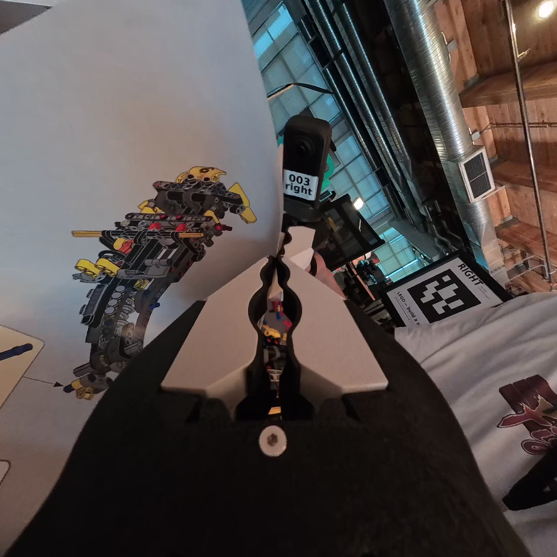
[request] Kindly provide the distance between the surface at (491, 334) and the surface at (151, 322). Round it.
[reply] approx. 0.50 meters
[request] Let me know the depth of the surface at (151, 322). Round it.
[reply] approx. 0.18 meters
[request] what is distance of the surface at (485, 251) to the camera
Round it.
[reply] approx. 4.12 meters
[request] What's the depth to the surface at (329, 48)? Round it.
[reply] approx. 4.93 meters
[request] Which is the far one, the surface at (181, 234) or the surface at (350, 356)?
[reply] the surface at (181, 234)
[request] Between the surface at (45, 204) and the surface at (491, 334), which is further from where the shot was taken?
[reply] the surface at (491, 334)
